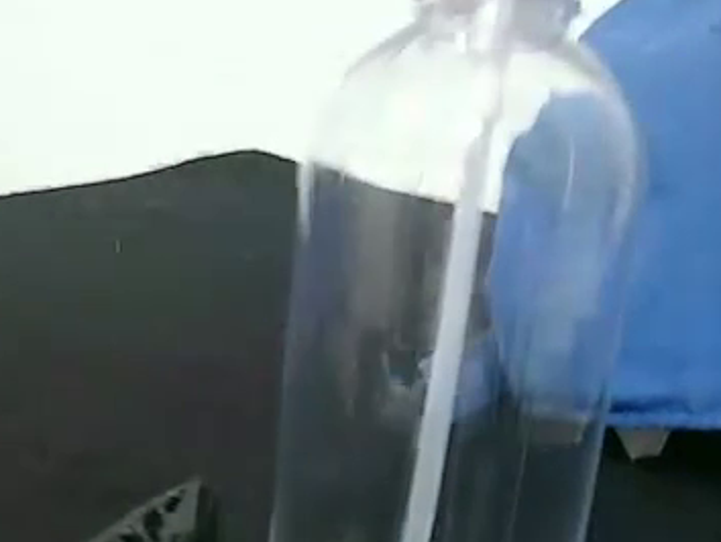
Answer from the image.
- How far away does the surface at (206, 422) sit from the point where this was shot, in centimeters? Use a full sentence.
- Measured from the camera, the surface at (206, 422) is 21.5 cm away.
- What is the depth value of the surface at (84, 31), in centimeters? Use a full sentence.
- Along the camera's viewing axis, the surface at (84, 31) is 61.9 cm out.
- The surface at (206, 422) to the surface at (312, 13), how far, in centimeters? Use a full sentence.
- A straight line from the surface at (206, 422) to the surface at (312, 13) would be 31.9 cm long.
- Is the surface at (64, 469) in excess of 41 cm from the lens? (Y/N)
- N
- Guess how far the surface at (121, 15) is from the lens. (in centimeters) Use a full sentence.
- The z-distance from the camera to the surface at (121, 15) is 59.1 cm.
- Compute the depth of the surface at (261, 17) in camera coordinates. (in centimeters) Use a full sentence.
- The estimated depth of the surface at (261, 17) from the camera is 50.9 cm.
